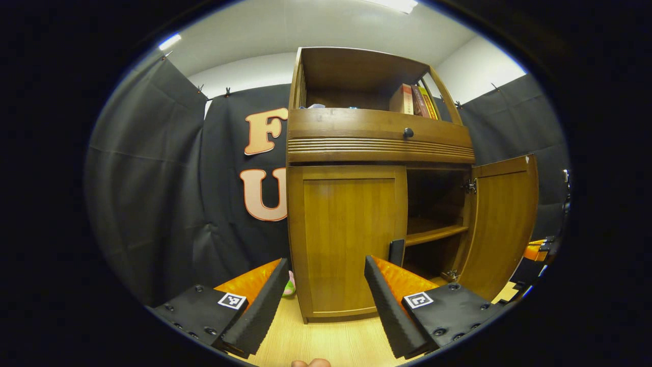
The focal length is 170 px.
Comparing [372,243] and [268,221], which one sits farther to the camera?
[268,221]

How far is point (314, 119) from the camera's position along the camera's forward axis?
0.347 metres

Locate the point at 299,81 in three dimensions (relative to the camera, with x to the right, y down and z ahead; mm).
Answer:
(-89, -422, 464)

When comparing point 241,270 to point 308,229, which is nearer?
point 308,229

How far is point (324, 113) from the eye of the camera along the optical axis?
0.349 metres

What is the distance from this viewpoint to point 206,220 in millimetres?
703

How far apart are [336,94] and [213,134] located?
2.518ft

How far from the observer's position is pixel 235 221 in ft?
2.634

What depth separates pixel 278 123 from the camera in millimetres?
811

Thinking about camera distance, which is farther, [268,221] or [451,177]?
[268,221]

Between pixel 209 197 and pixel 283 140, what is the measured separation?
545 millimetres

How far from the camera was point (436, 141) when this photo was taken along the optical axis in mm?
357

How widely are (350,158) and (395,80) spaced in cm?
67.2

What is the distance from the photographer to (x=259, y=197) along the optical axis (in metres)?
0.783

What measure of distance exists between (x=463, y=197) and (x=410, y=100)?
47.7 cm

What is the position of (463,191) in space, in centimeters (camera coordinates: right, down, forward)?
(47.2, 2.1, 40.7)

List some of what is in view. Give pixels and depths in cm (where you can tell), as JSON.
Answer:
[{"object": "shoe cabinet", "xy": [379, 138], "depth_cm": 35.0}, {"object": "plush toy", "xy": [289, 286]}]

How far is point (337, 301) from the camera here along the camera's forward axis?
13.98 inches
